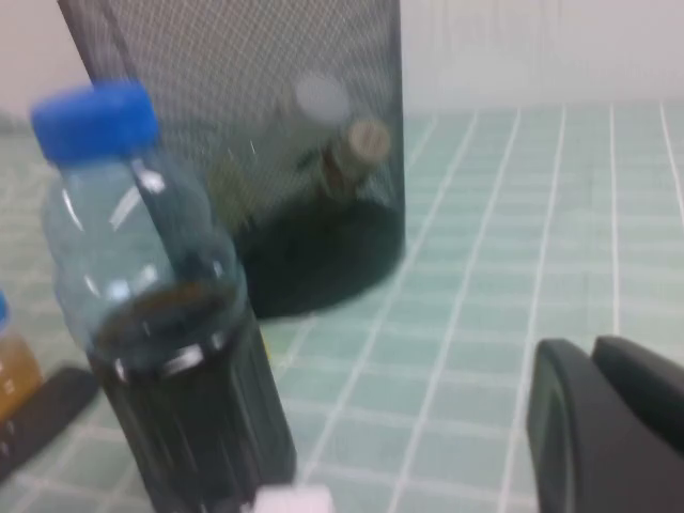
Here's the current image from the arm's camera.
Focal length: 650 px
depth at the beige cap	40.9 cm
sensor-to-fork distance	Fork not visible
distance the spot at pixel (662, 43) to the spot at pixel (231, 319)	60.7 cm
3D distance between the spot at pixel (154, 325) and the spot at pixel (257, 227)	19.1 cm
